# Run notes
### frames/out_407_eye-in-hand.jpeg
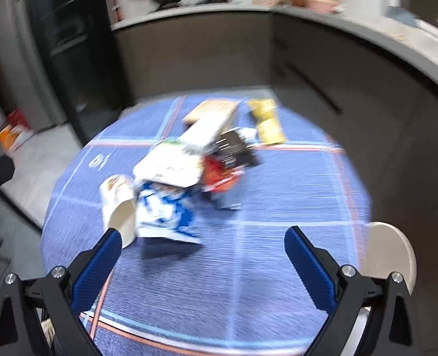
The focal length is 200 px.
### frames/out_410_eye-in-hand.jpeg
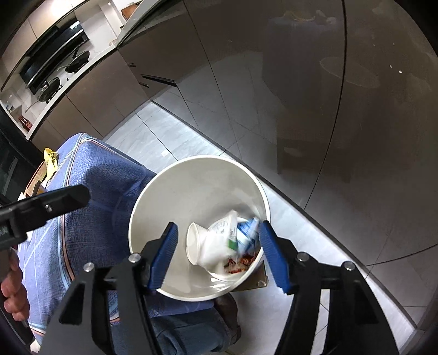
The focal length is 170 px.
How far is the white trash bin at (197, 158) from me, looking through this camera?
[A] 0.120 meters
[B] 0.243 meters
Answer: B
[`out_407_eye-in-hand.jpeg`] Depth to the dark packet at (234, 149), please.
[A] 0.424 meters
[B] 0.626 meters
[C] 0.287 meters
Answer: C
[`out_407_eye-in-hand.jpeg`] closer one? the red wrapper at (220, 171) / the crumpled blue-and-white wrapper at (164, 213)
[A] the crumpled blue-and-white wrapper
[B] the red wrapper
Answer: A
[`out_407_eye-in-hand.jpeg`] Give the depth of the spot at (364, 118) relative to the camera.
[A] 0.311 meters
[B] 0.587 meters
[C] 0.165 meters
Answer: B
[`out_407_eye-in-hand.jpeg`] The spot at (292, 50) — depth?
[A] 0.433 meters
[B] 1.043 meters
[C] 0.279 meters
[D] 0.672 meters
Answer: B
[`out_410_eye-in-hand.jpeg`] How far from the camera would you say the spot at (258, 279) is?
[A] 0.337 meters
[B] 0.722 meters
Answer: A
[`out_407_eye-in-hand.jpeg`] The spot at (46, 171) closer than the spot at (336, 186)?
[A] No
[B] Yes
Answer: A
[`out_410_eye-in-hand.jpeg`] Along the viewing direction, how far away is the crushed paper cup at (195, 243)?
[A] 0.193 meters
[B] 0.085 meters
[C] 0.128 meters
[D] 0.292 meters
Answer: D
